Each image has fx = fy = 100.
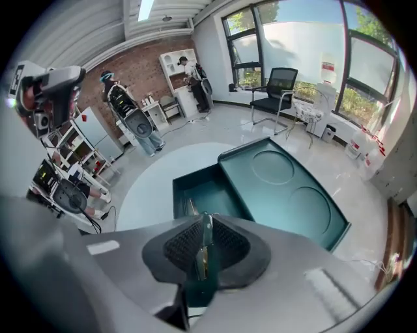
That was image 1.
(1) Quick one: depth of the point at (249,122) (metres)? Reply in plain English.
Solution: I'd say 1.74 meters.
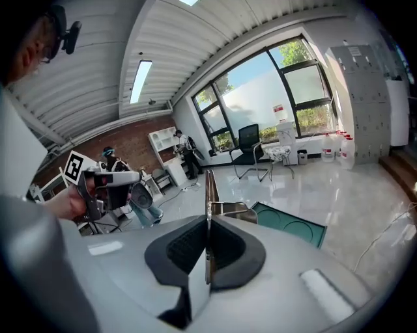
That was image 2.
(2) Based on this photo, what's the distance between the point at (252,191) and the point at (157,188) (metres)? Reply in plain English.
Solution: It comes to 2.56 meters.
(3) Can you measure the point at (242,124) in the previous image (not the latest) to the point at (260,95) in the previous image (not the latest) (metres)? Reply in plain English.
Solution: Around 0.93 meters, point to point.
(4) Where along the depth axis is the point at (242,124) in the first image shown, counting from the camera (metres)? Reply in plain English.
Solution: 1.70 meters.
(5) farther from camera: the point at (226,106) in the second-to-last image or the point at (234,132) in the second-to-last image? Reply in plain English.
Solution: The point at (226,106) in the second-to-last image, by depth.
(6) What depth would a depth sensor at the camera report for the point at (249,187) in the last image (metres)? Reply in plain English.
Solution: Roughly 1.62 meters.
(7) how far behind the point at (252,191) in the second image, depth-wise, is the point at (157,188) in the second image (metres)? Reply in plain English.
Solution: The point at (157,188) in the second image sits 1.22 meters further back.
